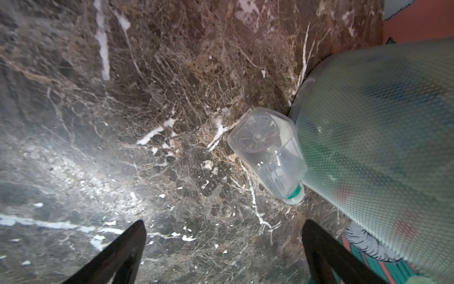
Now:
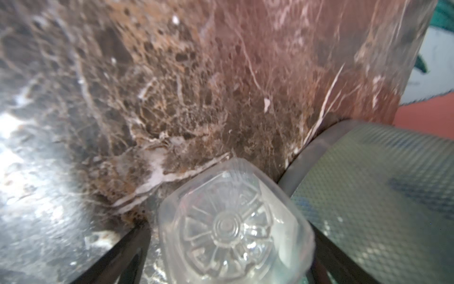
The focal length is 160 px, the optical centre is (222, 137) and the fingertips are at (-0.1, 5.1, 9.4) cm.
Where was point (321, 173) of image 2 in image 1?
[312, 99]
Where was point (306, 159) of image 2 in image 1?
[301, 95]
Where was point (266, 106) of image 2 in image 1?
[263, 74]
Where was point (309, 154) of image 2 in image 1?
[303, 91]
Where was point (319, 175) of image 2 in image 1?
[310, 101]
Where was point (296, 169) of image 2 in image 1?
[297, 103]
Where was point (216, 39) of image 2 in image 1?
[228, 55]
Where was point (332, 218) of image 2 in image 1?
[321, 124]
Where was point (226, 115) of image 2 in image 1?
[243, 88]
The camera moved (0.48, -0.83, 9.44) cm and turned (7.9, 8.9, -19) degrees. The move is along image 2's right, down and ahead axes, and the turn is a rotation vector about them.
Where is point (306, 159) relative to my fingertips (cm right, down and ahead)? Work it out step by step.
In image 1: (301, 95)
Lens distortion: small
Without the rotation = (301, 95) rotated by (-7.9, -8.9, 19) degrees = (276, 141)
Shift in x = 276 - 306 = -30 px
Pixels from centre = 276 - 222 = 54 px
Depth = (focal length × move right - pixels from centre × move ahead) / shift = (160 × 0.48 - 54 × 9.44) / (-30) = (76.8 - 509.76) / (-30) = -432.96 / (-30) = 14.4 cm
Right of the camera = (x - centre x) × depth / focal length = (306 - 222) × 14.4 / 160 = 7.6 cm
Down from the camera = (y - centre y) × depth / focal length = (159 - 137) × 14.4 / 160 = 2.0 cm
From the fingertips = (right, down, depth) - fingertips = (7.6, 2.0, 14.4) - (-0.1, 5.1, 9.4) = (7.7, -3.1, 5.0) cm
Would closing now pinch that exact spot? no
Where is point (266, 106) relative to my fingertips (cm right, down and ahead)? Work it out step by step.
In image 1: (263, 74)
Lens distortion: small
Without the rotation = (263, 74) rotated by (-7.9, -8.9, 19) degrees = (250, 111)
Shift in x = 250 - 266 = -16 px
Pixels from centre = 250 - 222 = 28 px
Depth = (focal length × move right - pixels from centre × move ahead) / shift = (160 × 0.48 - 28 × 9.44) / (-16) = (76.8 - 264.32) / (-16) = -187.52 / (-16) = 11.7 cm
Right of the camera ≈ 3.2 cm
Down from the camera ≈ -2.1 cm
From the fingertips = (right, down, depth) - fingertips = (3.2, -2.1, 11.7) - (-0.1, 5.1, 9.4) = (3.3, -7.2, 2.3) cm
Would closing now pinch that exact spot? no
